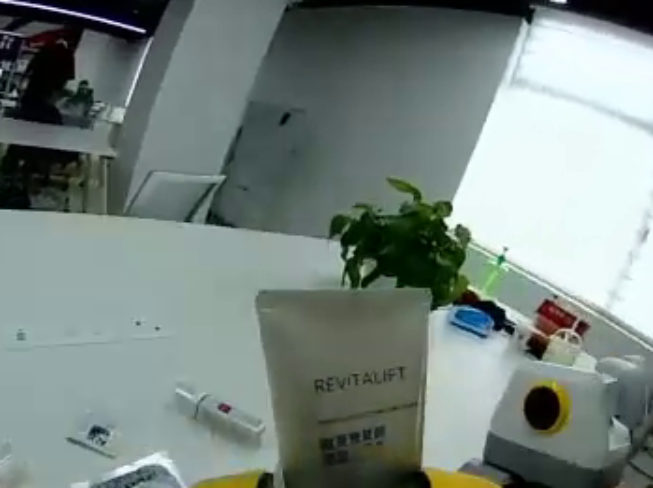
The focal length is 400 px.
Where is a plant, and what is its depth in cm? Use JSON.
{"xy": [410, 247], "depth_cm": 92.6}
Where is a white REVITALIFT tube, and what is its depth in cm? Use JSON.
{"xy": [347, 350], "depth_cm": 11.3}
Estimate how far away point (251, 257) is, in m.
1.116
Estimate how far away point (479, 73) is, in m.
2.296
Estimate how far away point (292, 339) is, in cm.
10.8
